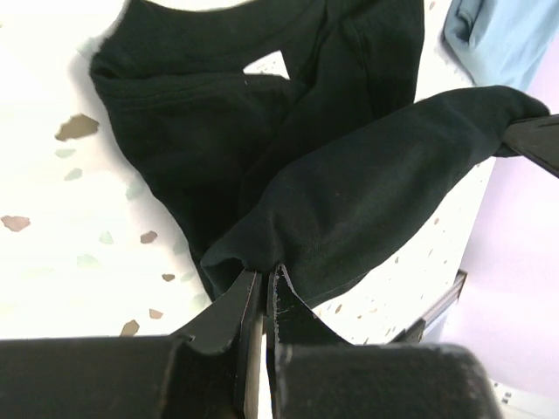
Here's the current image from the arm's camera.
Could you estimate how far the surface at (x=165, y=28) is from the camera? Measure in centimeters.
around 16.4 centimeters
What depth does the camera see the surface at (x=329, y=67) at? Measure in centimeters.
around 24.2 centimeters
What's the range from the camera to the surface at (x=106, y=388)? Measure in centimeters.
around 3.0 centimeters
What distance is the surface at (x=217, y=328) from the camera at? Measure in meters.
around 0.079 meters
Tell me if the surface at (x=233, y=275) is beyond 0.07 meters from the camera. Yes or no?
yes
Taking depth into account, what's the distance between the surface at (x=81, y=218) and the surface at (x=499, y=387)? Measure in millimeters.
around 964 millimeters
